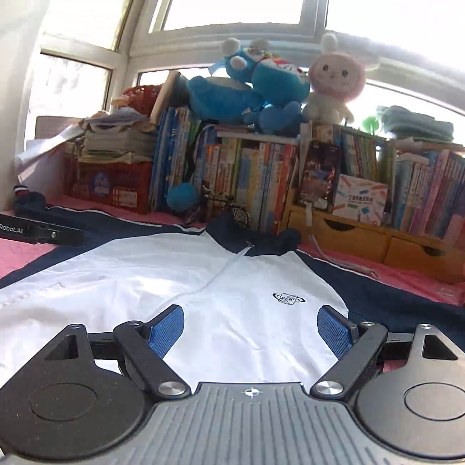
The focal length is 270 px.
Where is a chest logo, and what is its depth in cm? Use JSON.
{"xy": [289, 299], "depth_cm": 36.7}
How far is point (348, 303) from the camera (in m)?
0.365
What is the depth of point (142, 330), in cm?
9.3
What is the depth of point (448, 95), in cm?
54.2
